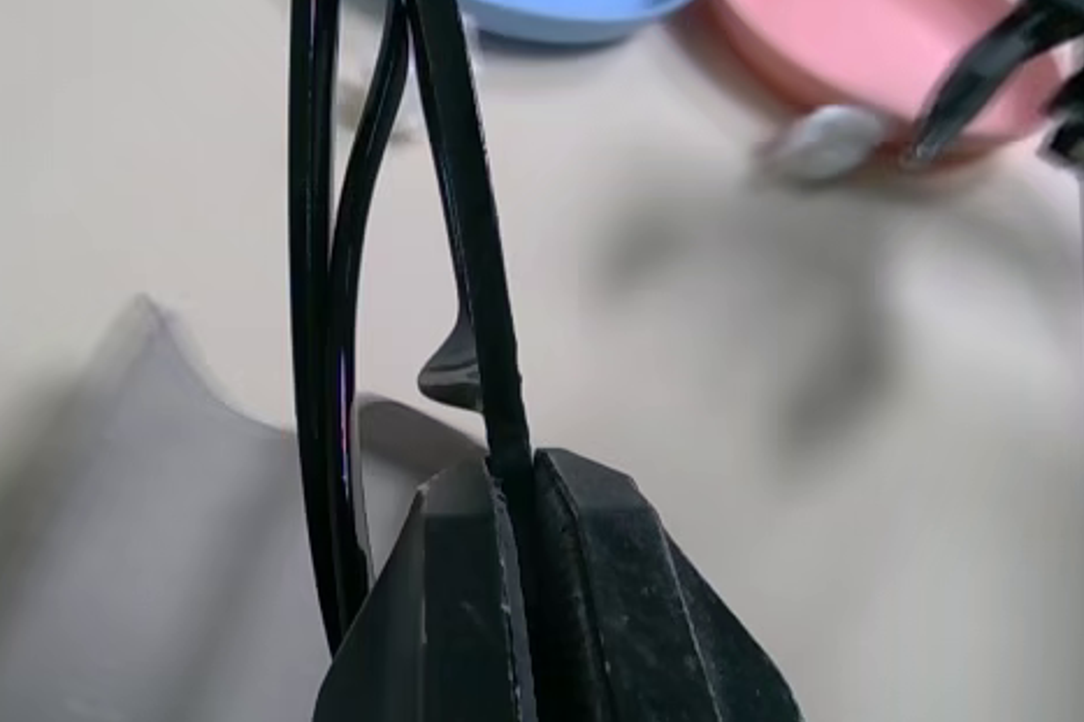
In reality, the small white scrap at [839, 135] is 2.9 cm wide.
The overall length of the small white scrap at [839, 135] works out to 5.5 cm.
